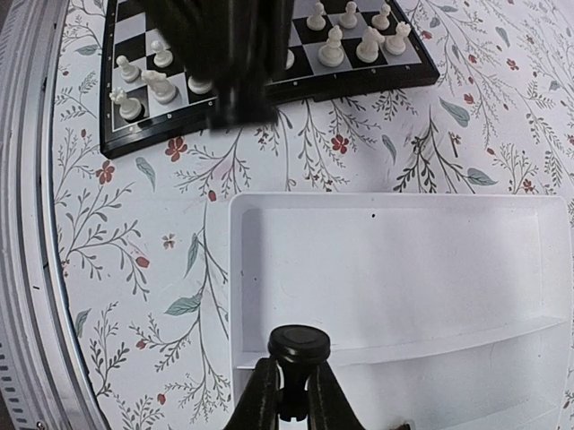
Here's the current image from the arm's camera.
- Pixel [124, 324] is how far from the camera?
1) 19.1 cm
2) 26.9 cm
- 1) 19.1 cm
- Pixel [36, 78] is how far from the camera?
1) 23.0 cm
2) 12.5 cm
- 1) 23.0 cm
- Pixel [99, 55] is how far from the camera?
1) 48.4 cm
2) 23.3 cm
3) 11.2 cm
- 2) 23.3 cm
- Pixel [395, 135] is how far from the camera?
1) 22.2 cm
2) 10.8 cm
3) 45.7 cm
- 1) 22.2 cm
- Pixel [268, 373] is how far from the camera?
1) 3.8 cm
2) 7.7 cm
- 2) 7.7 cm
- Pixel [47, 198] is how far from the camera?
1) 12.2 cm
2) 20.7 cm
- 2) 20.7 cm
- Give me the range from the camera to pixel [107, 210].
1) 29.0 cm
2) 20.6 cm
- 2) 20.6 cm
